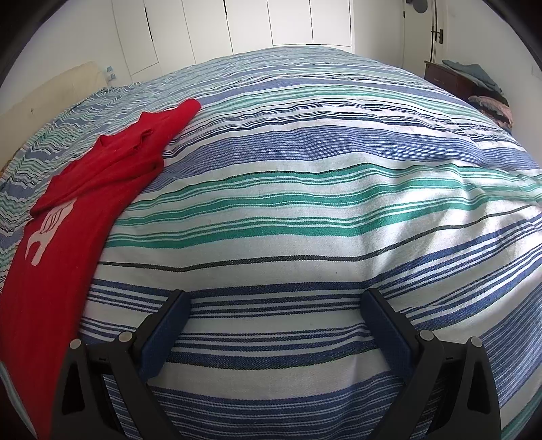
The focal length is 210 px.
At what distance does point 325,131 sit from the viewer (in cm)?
17.6

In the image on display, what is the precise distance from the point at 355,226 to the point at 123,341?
0.12m

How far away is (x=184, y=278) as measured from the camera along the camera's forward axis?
3.77 inches

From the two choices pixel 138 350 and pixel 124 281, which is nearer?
pixel 138 350

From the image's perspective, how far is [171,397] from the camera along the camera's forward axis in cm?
5.9

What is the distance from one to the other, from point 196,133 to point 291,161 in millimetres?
136

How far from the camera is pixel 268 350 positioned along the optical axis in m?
0.07

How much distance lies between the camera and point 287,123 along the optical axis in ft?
0.63

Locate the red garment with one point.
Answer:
(78, 210)

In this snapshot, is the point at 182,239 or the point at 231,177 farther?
the point at 231,177

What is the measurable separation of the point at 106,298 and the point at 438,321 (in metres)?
0.17

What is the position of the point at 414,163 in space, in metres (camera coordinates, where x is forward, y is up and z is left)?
(0.139, 0.058, -0.118)

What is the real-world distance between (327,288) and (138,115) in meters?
0.53

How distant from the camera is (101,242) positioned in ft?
0.38

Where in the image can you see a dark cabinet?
[450, 81]

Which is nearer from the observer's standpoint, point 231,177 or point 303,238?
point 303,238

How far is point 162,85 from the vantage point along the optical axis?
67.9cm

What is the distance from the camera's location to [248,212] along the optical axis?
0.12m

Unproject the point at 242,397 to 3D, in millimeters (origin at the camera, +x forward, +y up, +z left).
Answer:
(60, -63, 12)
